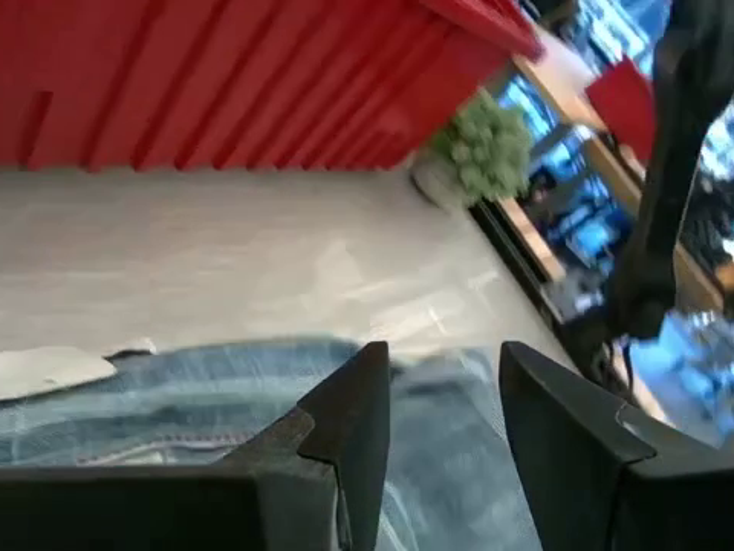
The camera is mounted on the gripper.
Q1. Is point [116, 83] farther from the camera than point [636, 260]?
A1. no

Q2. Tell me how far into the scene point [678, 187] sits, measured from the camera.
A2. 48.5 centimeters

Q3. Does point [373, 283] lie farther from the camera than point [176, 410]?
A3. yes

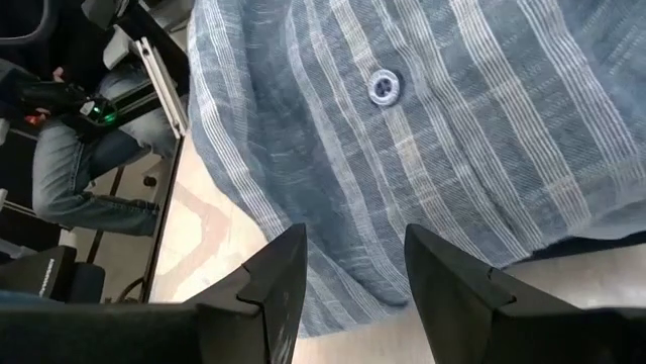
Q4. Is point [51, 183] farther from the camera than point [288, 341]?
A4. yes

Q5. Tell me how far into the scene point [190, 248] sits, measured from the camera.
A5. 37.2 centimeters

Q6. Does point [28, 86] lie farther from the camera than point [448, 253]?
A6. yes

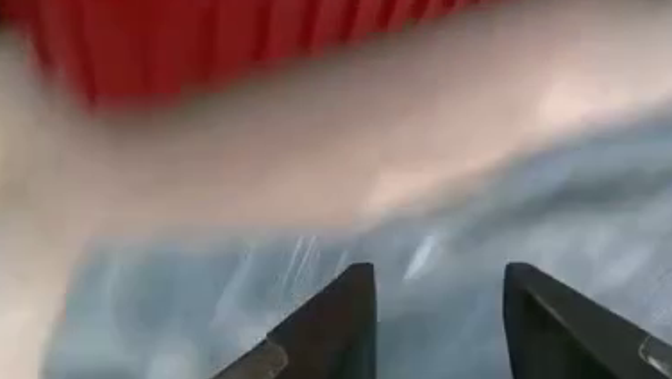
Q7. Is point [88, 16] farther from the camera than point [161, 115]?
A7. no

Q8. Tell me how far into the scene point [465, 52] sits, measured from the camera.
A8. 43.5 centimeters

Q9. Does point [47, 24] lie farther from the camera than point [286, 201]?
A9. no

